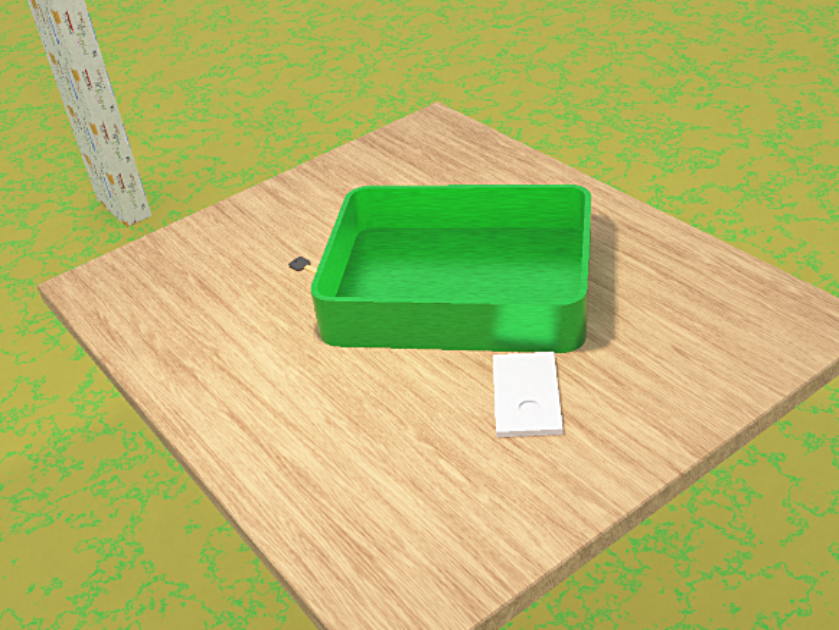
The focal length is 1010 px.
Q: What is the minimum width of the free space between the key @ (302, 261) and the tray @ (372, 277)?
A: 24 mm
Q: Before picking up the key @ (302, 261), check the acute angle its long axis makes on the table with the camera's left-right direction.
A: 43 deg
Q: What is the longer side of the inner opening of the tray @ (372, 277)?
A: 305 mm
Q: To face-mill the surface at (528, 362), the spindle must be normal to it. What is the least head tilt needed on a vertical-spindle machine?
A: 0 deg
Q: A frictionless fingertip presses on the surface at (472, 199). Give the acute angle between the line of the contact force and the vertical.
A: 90 deg
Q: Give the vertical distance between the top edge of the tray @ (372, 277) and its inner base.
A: 63 mm
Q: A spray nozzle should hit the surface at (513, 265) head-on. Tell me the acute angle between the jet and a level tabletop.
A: 90 deg
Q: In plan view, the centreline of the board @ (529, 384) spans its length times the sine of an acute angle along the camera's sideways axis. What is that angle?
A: 6 deg
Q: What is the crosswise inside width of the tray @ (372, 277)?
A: 236 mm
